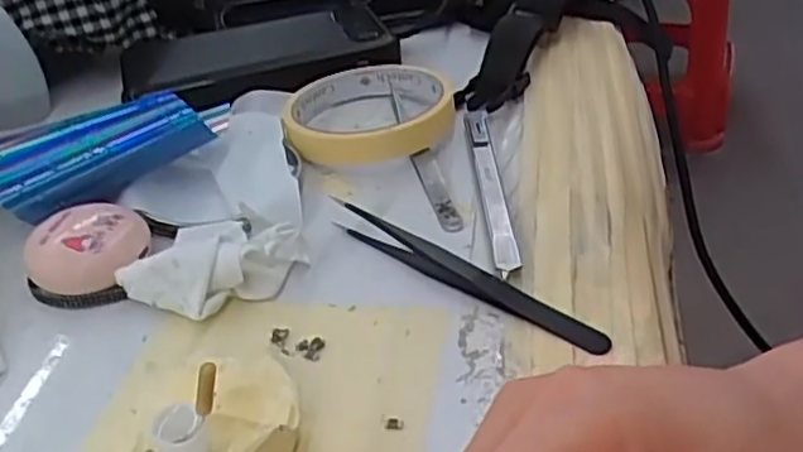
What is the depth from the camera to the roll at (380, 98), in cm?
41.0
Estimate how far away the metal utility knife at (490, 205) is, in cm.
36.1
